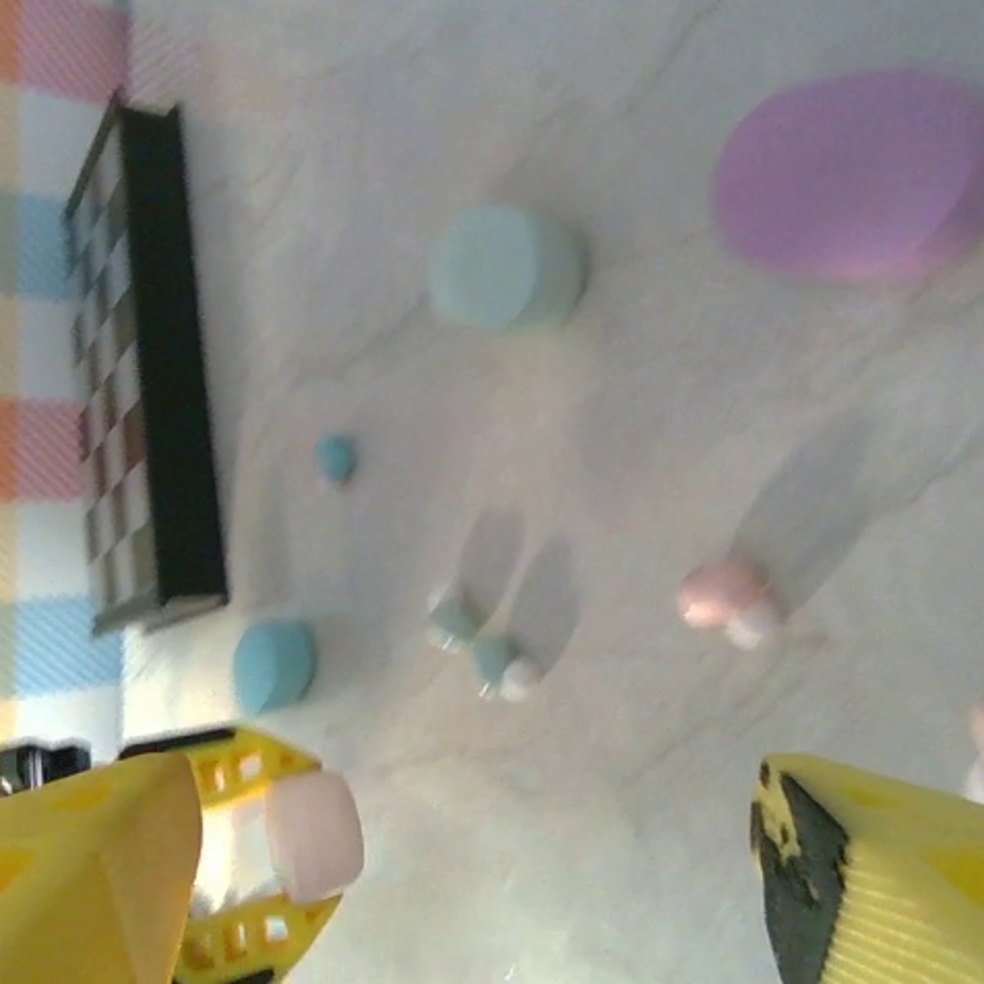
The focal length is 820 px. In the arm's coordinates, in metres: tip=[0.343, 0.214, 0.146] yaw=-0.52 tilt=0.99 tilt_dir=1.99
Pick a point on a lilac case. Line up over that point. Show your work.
Lilac case: pixel (865, 174)
Going straight down, the gripper lands at: (956, 665)
Offset right in the image ≈ -0.001 m
Offset up in the image ≈ 0.103 m
Image right, in the arm's axes = (cos(yaw), sin(yaw)) = (cos(-0.52), sin(-0.52)) = (0.868, -0.497)
Image up, in the arm's axes = (-sin(yaw), cos(yaw)) = (0.497, 0.868)
Move = offset right × image right + offset up × image up = -0.001 × (0.868, -0.497) + 0.103 × (0.497, 0.868) = (0.050, 0.090) m
New position = tip + move = (0.343, 0.214) + (0.050, 0.090) = (0.393, 0.304) m
Length of the move = √(0.050² + 0.090²) = 0.103 m
Lined up before moving (within 0.02 m)? 0.103 ≥ 0.02, so no
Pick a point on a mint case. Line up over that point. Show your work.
Mint case: pixel (507, 267)
Going straight down, the gripper lands at: (956, 665)
Offset right in the image ≈ -0.114 m
Offset up in the image ≈ 0.115 m
Image right, in the arm's axes = (cos(yaw), sin(yaw)) = (cos(-0.52), sin(-0.52)) = (0.868, -0.497)
Image up, in the arm's axes = (-sin(yaw), cos(yaw)) = (0.497, 0.868)
Move = offset right × image right + offset up × image up = -0.114 × (0.868, -0.497) + 0.115 × (0.497, 0.868) = (-0.042, 0.156) m
New position = tip + move = (0.343, 0.214) + (-0.042, 0.156) = (0.301, 0.370) m
Length of the move = √((-0.042)² + 0.156²) = 0.162 m
Lined up before moving (within 0.02 m)? 0.162 ≥ 0.02, so no
